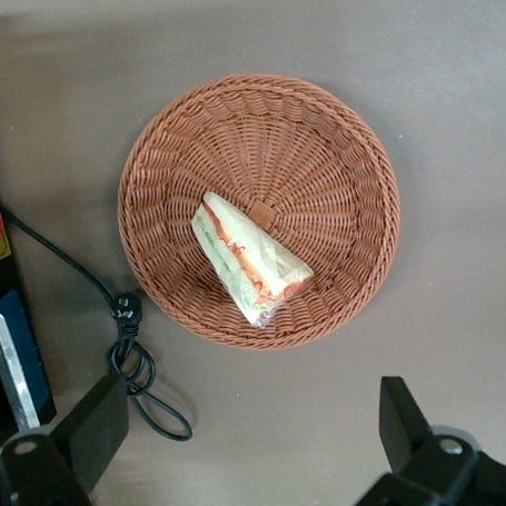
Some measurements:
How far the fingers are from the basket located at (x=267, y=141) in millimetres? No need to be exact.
344 millimeters

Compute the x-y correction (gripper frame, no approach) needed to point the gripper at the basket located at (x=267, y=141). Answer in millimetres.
9 millimeters left, 111 millimeters up

